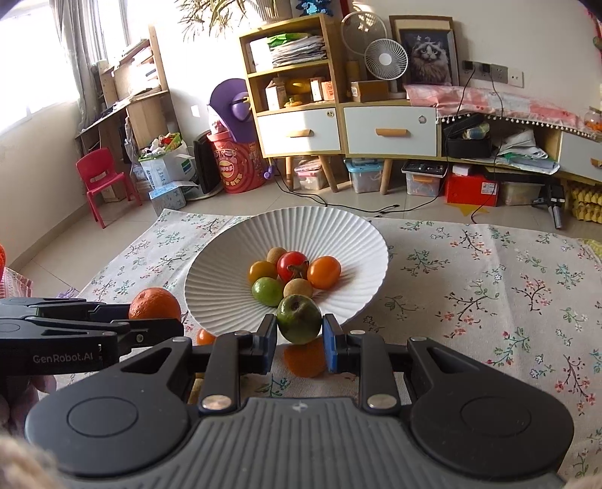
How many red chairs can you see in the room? Just one
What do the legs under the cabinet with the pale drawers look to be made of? They look like they're made of wood.
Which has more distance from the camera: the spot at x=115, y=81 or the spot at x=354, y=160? the spot at x=115, y=81
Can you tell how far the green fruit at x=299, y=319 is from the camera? about 13.1 cm
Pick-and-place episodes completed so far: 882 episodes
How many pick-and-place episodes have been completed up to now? 882 episodes
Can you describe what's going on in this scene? A dark gripper is holding a greenish round fruit or vegetable at the edge of a white ridged plate that already has several colourful ones on it. The plate sits on a pale cloth with a floral print. Behind it is a bright, lived-in room with wooden furniture, storage boxes, a fan and a framed animal picture.
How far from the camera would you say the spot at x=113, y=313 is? about 18.1 cm
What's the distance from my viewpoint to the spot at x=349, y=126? about 100.3 cm
